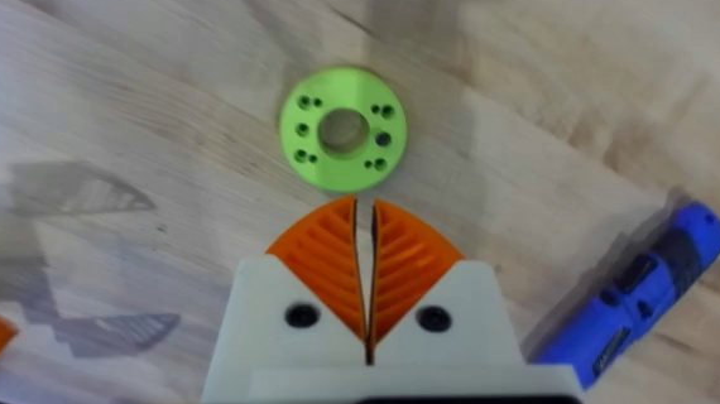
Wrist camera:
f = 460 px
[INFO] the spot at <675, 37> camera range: 32.8 centimeters
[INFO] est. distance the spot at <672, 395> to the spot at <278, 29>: 51.0 centimeters
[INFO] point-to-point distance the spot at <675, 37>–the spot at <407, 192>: 22.0 centimeters
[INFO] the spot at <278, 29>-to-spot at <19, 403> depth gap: 13.6 centimeters
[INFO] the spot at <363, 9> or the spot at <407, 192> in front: The spot at <363, 9>
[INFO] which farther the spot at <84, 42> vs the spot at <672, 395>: The spot at <672, 395>
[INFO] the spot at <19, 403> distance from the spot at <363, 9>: 48.6 centimeters
